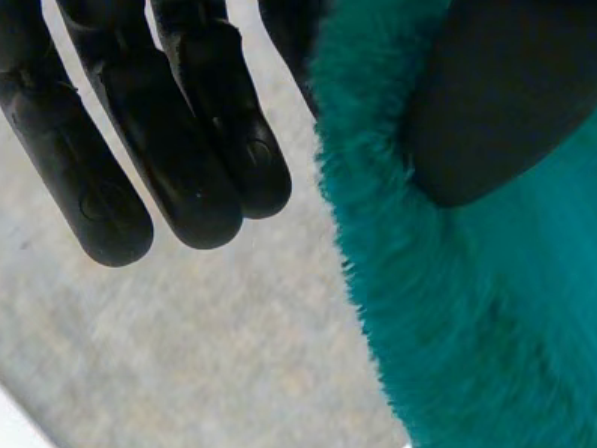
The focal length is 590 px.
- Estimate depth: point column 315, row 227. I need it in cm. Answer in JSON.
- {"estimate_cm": 69.5}
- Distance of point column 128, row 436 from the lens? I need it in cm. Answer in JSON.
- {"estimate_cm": 66.3}
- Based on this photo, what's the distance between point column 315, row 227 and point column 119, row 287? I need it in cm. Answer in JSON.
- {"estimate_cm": 23.6}
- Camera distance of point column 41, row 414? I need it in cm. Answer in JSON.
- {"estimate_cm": 65.2}
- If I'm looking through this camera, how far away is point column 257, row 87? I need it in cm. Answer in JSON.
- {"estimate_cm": 69.0}
